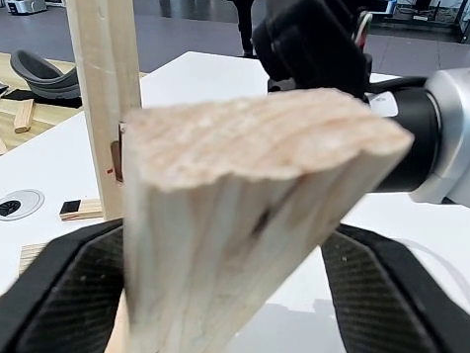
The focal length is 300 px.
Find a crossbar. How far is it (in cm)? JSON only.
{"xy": [229, 231], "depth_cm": 6.3}
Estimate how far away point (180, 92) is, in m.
0.620
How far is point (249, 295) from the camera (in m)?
0.083
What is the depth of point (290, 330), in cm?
25.4
